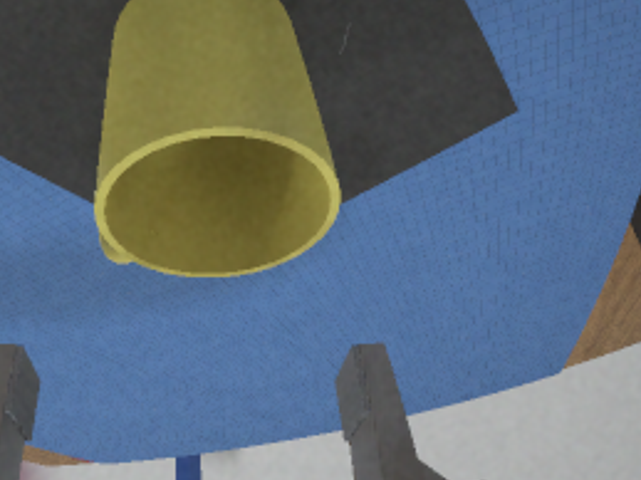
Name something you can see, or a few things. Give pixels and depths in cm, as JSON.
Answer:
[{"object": "mug", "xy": [201, 85], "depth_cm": 13.6}]

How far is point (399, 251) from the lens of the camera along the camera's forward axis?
0.382 meters

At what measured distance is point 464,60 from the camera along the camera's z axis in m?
0.239

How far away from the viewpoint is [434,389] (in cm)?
74.5

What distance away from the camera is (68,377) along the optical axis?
505mm

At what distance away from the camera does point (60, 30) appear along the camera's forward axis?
0.593 ft

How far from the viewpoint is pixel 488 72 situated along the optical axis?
248 mm

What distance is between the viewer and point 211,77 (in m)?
0.138

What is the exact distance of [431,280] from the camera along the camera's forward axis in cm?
43.3
